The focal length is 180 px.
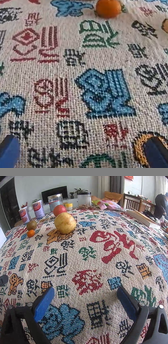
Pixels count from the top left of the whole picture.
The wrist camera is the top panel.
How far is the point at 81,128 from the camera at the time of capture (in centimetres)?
12.7

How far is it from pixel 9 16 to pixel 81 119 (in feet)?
0.58

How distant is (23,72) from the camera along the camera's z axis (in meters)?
0.16

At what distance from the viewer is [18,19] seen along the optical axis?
0.21 m

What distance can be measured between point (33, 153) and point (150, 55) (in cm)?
14.8

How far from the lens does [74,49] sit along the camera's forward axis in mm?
179

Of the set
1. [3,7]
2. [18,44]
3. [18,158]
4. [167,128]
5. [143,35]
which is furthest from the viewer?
[3,7]

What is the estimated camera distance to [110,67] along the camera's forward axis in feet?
0.55

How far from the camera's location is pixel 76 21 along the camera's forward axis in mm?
212

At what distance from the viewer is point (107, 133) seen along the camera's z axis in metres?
0.13

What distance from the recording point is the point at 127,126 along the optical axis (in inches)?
5.11

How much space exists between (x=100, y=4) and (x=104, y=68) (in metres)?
0.10

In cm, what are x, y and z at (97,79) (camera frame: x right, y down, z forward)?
(1.2, -0.4, 15.6)

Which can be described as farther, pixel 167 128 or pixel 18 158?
pixel 167 128

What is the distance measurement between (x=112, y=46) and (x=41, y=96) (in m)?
0.09

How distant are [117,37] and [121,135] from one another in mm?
116

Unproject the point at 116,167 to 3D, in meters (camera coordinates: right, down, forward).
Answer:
(0.022, 0.056, 0.110)

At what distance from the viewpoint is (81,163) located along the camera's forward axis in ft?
0.36

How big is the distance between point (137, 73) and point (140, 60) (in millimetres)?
20

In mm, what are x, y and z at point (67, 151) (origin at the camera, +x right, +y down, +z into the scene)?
(-11, 46, 116)

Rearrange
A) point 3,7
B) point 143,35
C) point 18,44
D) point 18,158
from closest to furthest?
point 18,158
point 18,44
point 143,35
point 3,7

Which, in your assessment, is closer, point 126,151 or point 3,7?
point 126,151

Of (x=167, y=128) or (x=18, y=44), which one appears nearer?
(x=167, y=128)
